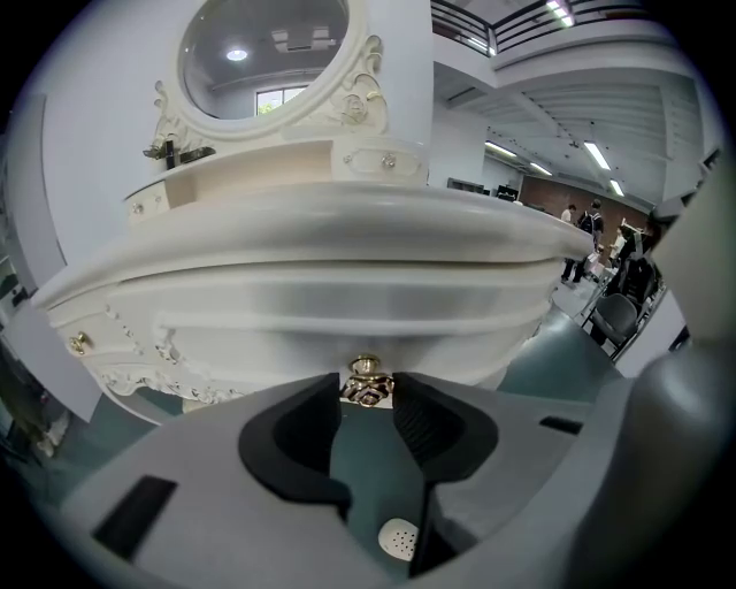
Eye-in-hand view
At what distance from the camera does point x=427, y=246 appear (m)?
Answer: 0.078 meters
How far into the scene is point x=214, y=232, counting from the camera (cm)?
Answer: 7.0 centimeters
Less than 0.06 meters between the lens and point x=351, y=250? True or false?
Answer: False
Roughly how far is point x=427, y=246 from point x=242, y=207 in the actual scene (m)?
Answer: 0.090 meters
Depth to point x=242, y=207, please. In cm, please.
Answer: 6.7 centimeters
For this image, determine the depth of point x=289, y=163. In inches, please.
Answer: 11.4 inches
